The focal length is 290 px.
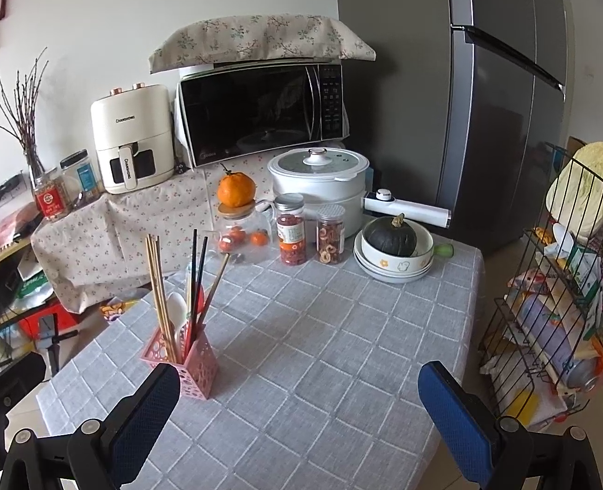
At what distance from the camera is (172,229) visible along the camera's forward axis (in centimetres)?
78.5

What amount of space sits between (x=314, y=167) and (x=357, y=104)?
1.680 ft

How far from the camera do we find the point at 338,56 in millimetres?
660

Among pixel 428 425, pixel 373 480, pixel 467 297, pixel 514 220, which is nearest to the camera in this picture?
pixel 373 480

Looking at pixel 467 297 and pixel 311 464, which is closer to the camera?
pixel 311 464

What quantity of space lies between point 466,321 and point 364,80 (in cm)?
83.3

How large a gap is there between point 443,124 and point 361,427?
2.424 feet

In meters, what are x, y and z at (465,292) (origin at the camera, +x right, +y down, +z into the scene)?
(0.336, 0.087, 0.513)

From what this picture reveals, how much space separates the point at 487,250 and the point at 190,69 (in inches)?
45.59

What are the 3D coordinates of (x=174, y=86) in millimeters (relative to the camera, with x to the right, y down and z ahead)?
(-428, -564, 811)

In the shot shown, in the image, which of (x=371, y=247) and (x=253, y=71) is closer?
(x=371, y=247)

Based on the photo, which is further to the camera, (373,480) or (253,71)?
(253,71)

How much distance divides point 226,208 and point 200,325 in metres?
0.29

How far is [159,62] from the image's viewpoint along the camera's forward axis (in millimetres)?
470

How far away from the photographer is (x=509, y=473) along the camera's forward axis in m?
0.04

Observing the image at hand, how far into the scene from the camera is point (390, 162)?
91.5cm

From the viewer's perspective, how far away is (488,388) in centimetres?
53.4

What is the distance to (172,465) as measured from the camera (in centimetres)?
27.1

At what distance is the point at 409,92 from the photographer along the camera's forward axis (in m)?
0.72

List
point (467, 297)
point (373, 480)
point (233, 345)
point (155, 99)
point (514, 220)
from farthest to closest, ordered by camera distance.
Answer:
point (514, 220), point (155, 99), point (467, 297), point (233, 345), point (373, 480)

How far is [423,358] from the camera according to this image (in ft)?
1.32

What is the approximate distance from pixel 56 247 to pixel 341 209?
80.5 cm

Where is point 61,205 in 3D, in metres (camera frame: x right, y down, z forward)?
(-0.684, -0.143, 0.604)
